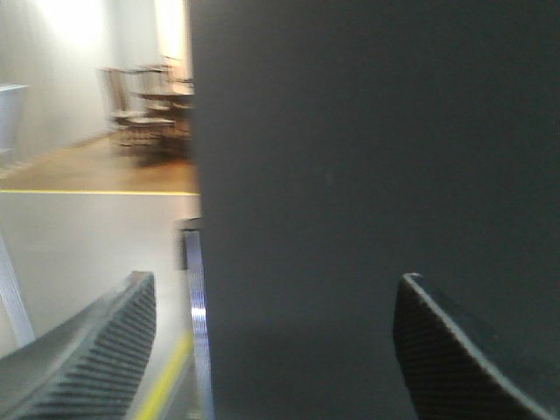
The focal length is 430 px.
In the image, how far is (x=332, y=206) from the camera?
436 mm

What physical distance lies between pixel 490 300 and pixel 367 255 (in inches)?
5.19

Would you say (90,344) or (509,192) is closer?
(90,344)

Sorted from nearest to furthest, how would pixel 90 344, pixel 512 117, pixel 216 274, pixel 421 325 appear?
pixel 90 344
pixel 421 325
pixel 512 117
pixel 216 274

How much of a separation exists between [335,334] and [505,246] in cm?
20.2

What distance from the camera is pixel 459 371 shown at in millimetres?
83

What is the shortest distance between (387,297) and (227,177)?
21.4cm

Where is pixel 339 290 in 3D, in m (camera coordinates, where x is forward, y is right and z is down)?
(0.473, 0.064, 0.103)

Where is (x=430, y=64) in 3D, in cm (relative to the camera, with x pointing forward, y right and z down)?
(38.6, 13.2, -11.6)

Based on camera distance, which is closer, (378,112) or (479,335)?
(479,335)

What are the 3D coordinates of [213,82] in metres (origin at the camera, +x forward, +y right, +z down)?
(0.412, -0.064, -0.107)

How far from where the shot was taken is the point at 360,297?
0.473 m

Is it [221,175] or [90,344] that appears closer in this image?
[90,344]

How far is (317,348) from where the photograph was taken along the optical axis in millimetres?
502

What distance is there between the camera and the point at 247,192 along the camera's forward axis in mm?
443

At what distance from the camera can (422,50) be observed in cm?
38.3

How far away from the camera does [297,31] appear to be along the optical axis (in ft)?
1.287

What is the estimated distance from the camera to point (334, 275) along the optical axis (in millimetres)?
466

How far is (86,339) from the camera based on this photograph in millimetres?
83

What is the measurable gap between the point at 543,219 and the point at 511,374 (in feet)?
1.298

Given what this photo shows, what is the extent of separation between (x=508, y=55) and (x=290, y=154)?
0.680 feet

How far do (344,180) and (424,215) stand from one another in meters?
0.085

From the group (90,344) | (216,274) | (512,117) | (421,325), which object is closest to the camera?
(90,344)
